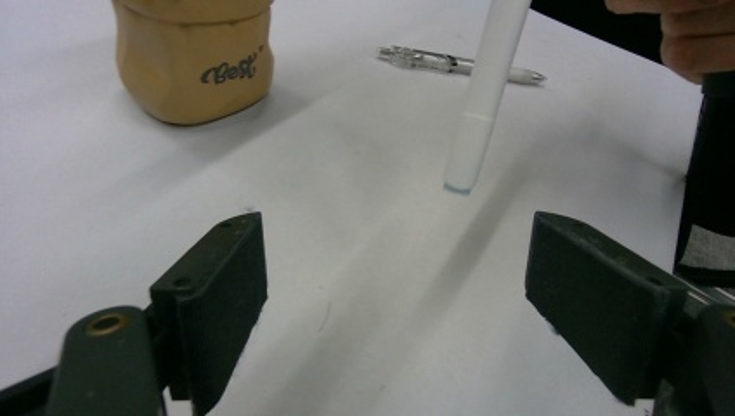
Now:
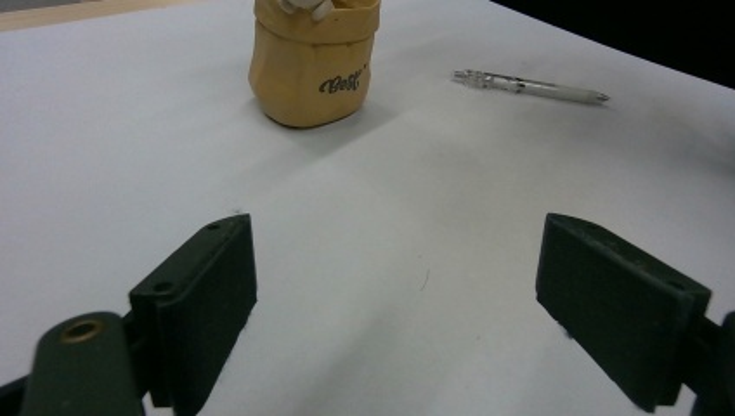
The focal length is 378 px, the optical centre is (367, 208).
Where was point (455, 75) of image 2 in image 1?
[380, 52]
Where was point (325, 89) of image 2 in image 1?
[208, 79]
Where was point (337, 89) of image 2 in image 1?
[225, 78]
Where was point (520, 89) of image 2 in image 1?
[453, 68]
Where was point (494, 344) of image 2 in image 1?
[405, 394]
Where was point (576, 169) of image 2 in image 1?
[508, 162]
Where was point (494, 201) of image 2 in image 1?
[416, 209]
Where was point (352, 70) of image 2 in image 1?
[243, 54]
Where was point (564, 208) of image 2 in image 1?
[492, 212]
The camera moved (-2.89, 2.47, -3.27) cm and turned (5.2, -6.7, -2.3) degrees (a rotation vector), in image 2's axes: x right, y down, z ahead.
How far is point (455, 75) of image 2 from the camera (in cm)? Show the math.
In image 1: (380, 52)
Lens distortion: small
Corrected for the turn = (380, 52) rotated by (-5.2, 6.7, 2.3) degrees = (429, 91)
Parallax in x = 429 − 455 = -26 px
Pixels from centre = 429 − 367 = 62 px
Depth = (focal length × move right − pixels from centre × move ahead) ÷ parallax = (378 × (-2.89) − 62 × (-3.27)) ÷ (-26) = (-1092.42 − (-202.74)) ÷ (-26) = -889.68 ÷ (-26) = 34.2 cm
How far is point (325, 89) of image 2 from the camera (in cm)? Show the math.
In image 1: (208, 79)
Lens distortion: small
Corrected for the turn = (208, 79) rotated by (-5.2, 6.7, 2.3) degrees = (265, 116)
Parallax in x = 265 − 325 = -60 px
Pixels from centre = 265 − 367 = -102 px
Depth = (focal length × move right − pixels from centre × move ahead) ÷ parallax = (378 × (-2.89) − (-102) × (-3.27)) ÷ (-60) = (-1092.42 − 333.54) ÷ (-60) = -1425.96 ÷ (-60) = 23.8 cm
